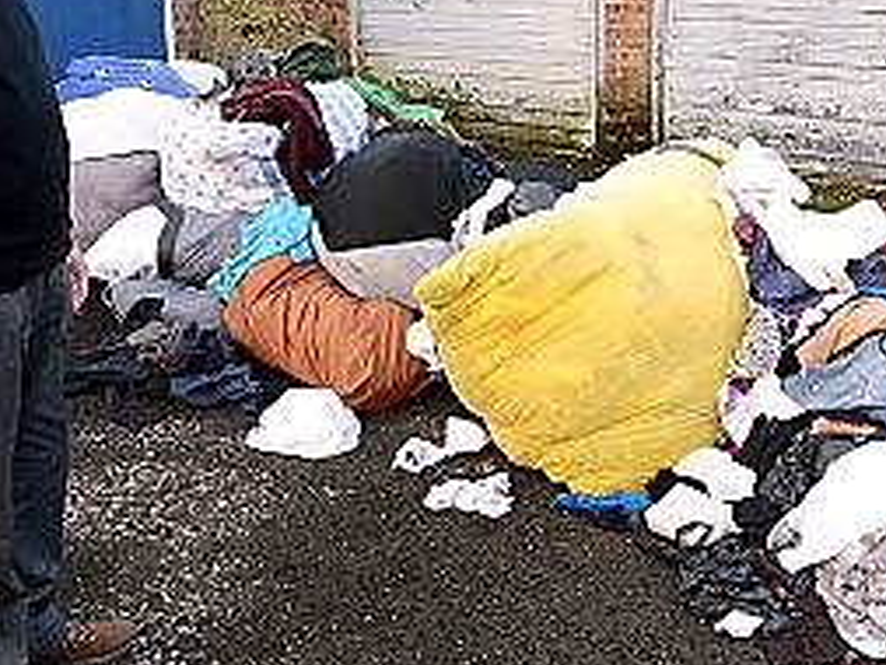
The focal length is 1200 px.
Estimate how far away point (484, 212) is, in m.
4.383
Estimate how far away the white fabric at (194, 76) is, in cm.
659.4
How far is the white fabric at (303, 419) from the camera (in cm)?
384.6
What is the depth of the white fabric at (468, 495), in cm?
345.5
